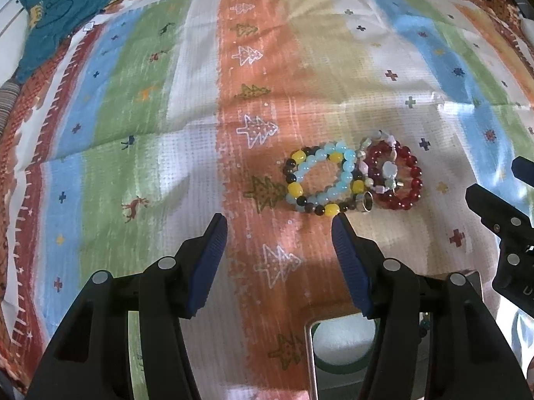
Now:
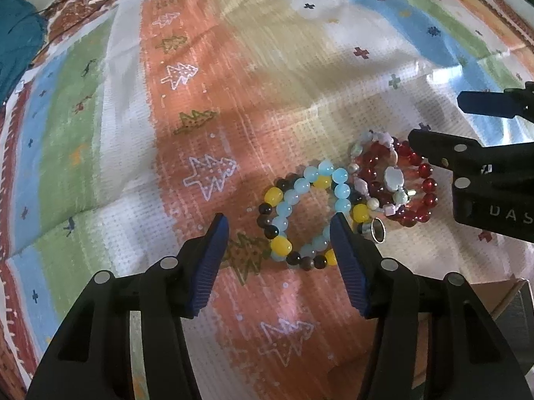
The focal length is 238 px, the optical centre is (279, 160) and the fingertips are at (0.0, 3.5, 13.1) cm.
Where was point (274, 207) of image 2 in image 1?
[297, 164]
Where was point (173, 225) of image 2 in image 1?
[219, 159]
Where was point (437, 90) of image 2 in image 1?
[444, 117]
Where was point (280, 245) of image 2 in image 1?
[295, 189]
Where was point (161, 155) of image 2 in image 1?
[223, 108]
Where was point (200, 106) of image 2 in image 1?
[258, 83]
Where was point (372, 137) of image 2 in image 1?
[380, 136]
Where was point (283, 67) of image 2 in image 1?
[328, 70]
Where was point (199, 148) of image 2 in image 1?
[253, 110]
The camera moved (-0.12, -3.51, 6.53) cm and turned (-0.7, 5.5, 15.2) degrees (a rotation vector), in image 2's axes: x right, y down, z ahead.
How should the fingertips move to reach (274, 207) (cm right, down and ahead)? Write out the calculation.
In image 1: (297, 164)
Lens distortion: small
With the camera's turn undone = (297, 164) rotated by (0.7, -5.5, -15.2) degrees = (274, 159)
Parallax in y = 159 − 207 = -48 px
Pixels from centre = 159 − 160 = -1 px
Depth = (focal length × move down − pixels from centre × move ahead) ÷ parallax = (238 × (-3.51) − (-1) × 6.53) ÷ (-48) = (-835.38 − (-6.53)) ÷ (-48) = -828.85 ÷ (-48) = 17.3 cm
Right of the camera = (x − centre x) × depth ÷ focal length = (274 − 279) × 17.3 ÷ 238 = -0.4 cm
Down from the camera = (y − centre y) × depth ÷ focal length = (207 − 160) × 17.3 ÷ 238 = 3.4 cm
Offset = (right, down, depth) − fingertips = (-0.4, 3.4, 17.3) − (0.0, 3.5, 13.1) = (-0.4, -0.1, 4.2) cm
Is that point where the fingertips would close? no
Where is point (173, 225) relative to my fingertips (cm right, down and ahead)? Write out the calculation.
In image 1: (219, 159)
Lens distortion: too large to triangulate
Depth by eye ≈ 16.5 cm
Right of the camera ≈ -8.1 cm
Down from the camera ≈ 4.9 cm
Offset = (right, down, depth) − fingertips = (-8.1, 4.9, 16.5) − (0.0, 3.5, 13.1) = (-8.1, 1.4, 3.4) cm
Is that point where the fingertips would close? no
